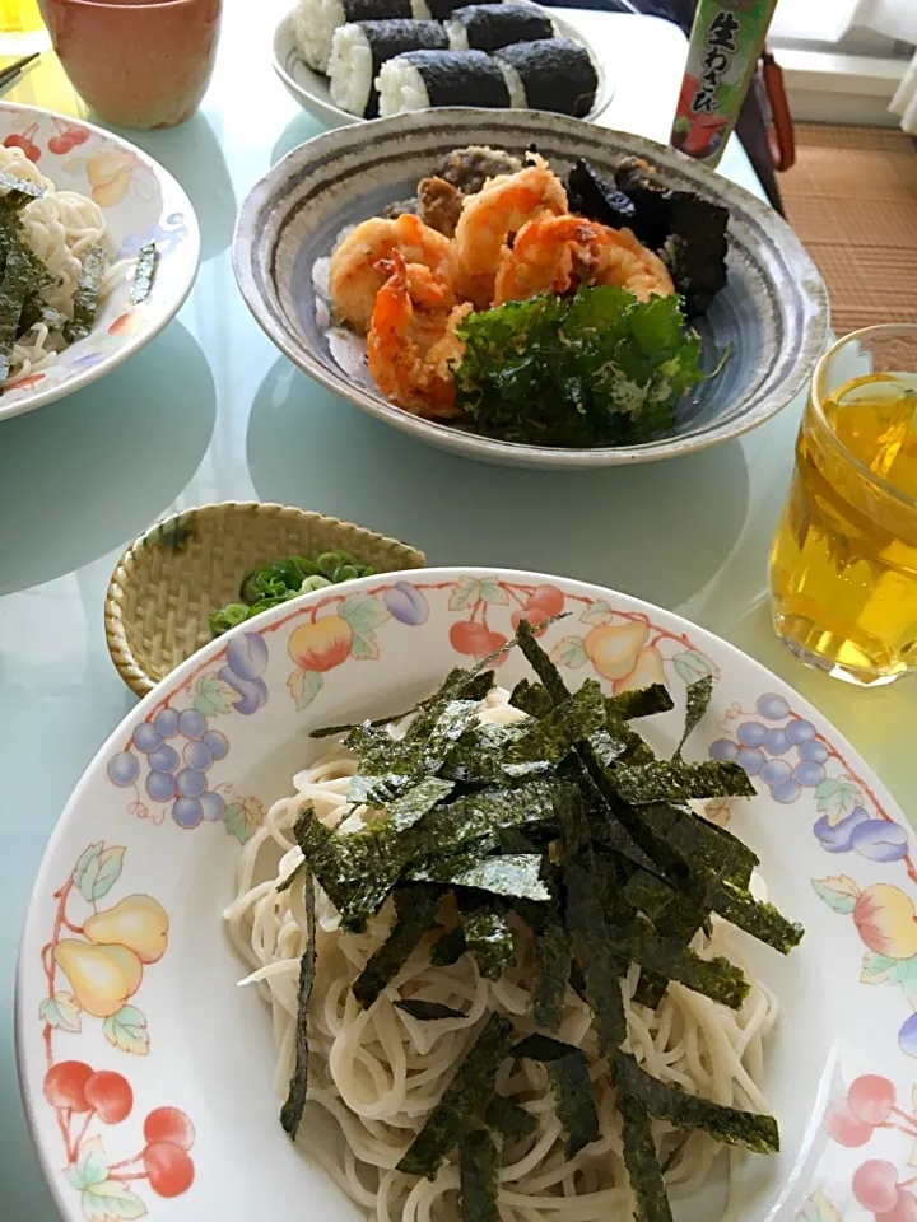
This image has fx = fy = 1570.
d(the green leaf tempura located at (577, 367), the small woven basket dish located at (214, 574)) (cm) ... 16.9
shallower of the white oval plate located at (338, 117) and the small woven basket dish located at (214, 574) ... small woven basket dish
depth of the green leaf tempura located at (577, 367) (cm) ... 62.1
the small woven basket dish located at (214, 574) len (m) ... 0.109
